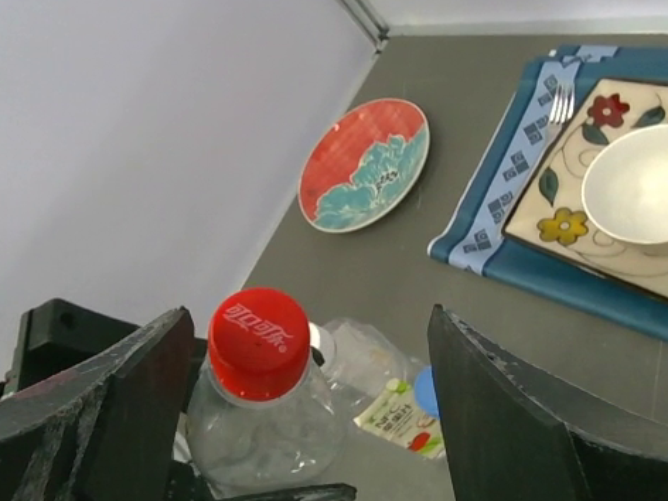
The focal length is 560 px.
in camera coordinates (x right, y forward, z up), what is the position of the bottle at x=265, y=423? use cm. (-1.9, 18.4, -6.0)
